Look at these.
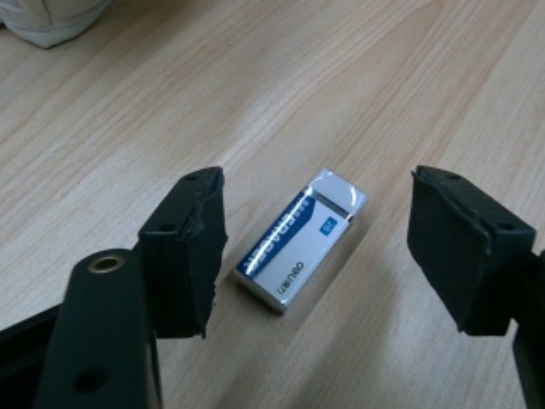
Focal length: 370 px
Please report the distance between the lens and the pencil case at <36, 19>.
roughly 13.7 centimetres

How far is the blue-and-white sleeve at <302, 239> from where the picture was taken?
roughly 10.4 centimetres

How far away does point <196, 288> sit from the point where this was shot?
roughly 7.6 centimetres

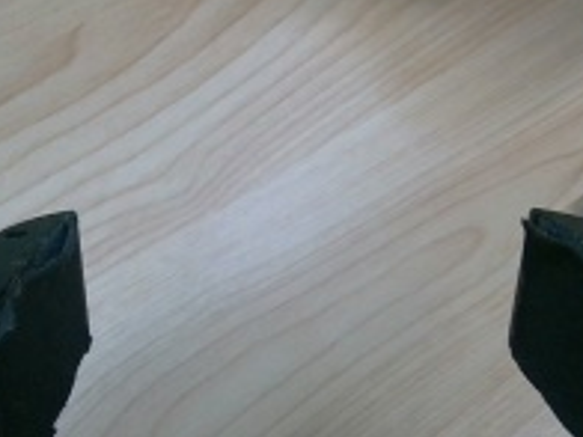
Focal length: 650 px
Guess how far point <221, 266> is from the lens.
roughly 16.7 centimetres

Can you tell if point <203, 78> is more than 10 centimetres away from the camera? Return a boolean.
true

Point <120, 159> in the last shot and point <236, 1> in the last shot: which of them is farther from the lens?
point <236, 1> in the last shot

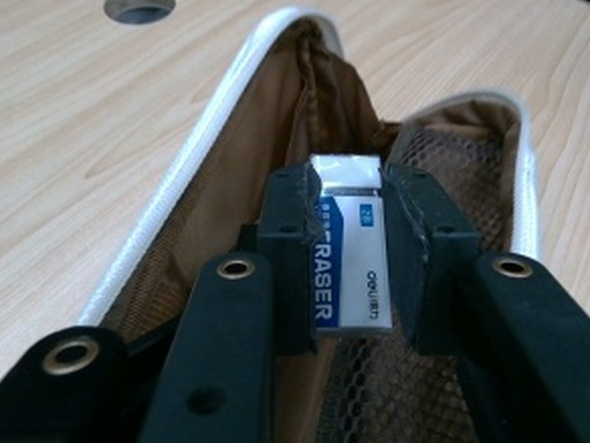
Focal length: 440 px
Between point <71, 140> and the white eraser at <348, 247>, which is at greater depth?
point <71, 140>

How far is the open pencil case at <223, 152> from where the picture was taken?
roughly 13.0 centimetres

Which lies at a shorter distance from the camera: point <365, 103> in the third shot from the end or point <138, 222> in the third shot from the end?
point <138, 222> in the third shot from the end

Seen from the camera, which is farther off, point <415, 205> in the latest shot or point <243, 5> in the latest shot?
point <243, 5> in the latest shot

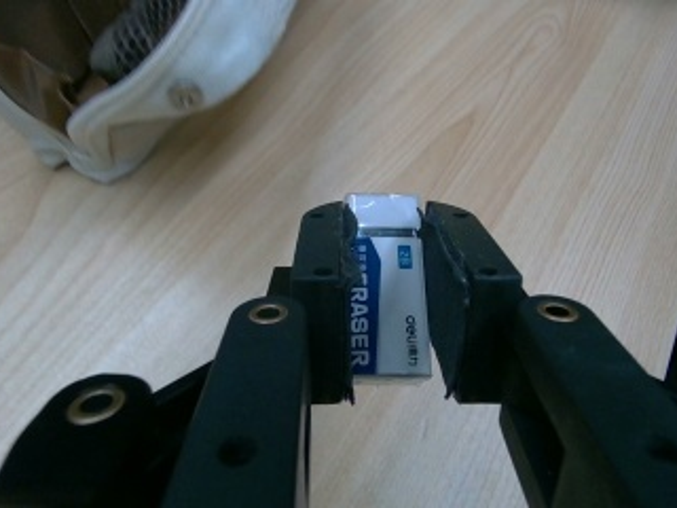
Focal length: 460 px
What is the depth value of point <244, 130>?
roughly 21.8 centimetres

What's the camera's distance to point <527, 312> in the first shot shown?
roughly 6.7 centimetres

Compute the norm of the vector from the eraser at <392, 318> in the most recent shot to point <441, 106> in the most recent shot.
roughly 16.7 centimetres

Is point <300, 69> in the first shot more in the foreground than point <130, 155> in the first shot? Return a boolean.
false

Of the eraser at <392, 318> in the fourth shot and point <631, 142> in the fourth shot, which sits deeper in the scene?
point <631, 142> in the fourth shot

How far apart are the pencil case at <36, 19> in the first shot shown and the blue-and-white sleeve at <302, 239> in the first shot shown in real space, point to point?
roughly 12.4 centimetres

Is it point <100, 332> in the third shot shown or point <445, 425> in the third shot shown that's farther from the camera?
point <445, 425> in the third shot shown

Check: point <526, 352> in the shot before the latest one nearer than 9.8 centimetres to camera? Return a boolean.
true

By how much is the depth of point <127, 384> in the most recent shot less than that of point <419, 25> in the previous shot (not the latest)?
25.8 centimetres

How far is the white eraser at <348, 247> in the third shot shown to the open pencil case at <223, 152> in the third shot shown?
roughly 5.0 centimetres

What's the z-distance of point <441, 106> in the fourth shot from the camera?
roughly 23.6 centimetres

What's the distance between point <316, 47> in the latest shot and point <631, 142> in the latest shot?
roughly 17.5 centimetres

